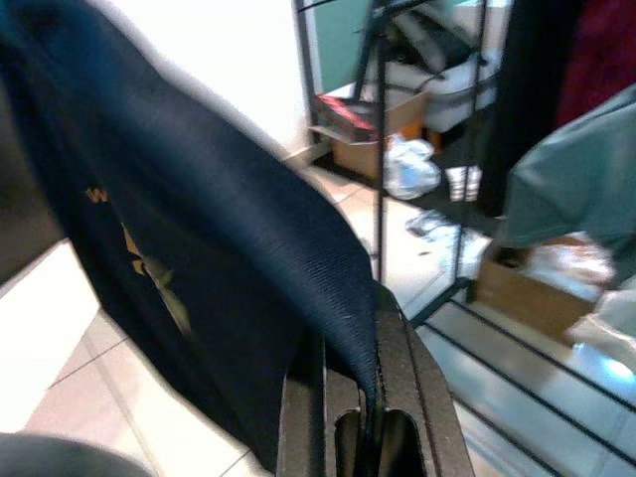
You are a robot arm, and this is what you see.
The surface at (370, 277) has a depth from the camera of 9 cm.
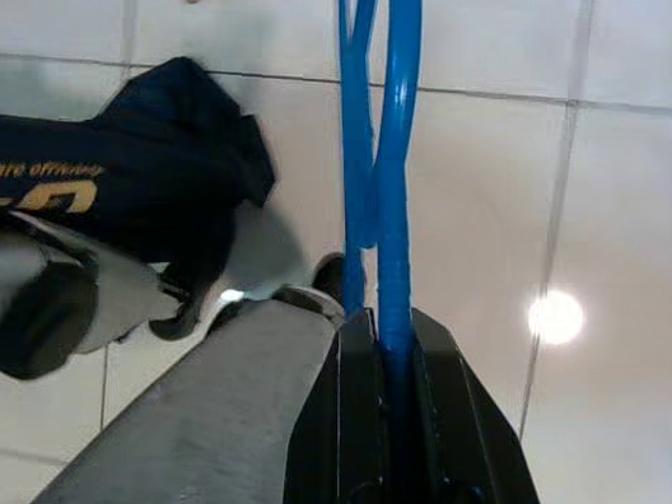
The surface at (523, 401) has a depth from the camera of 64 cm.
